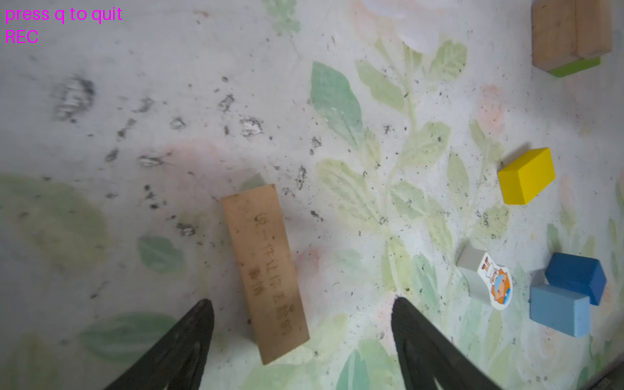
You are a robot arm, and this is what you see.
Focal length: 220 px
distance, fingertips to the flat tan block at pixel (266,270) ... 2.4 centimetres
